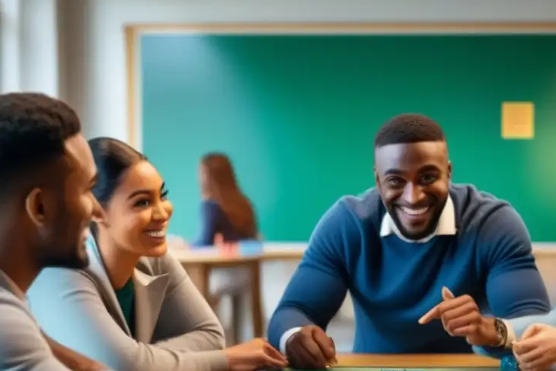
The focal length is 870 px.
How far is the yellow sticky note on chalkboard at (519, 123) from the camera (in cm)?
508.2
